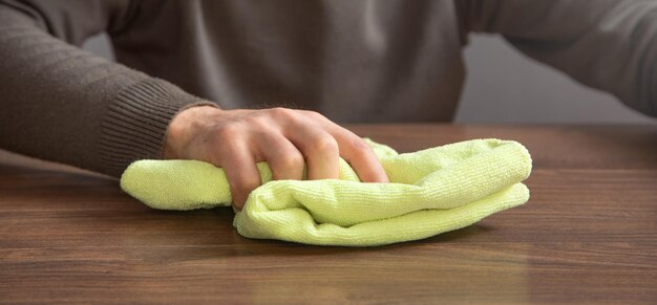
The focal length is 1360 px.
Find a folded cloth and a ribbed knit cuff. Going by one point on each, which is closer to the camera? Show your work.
Folded cloth: pixel (351, 199), depth ≈ 90.1 cm
Ribbed knit cuff: pixel (141, 123), depth ≈ 109.3 cm
Depths: 90.1 < 109.3
Closer to the camera: folded cloth
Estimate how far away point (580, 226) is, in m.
0.951
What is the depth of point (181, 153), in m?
1.048
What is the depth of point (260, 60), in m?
1.535
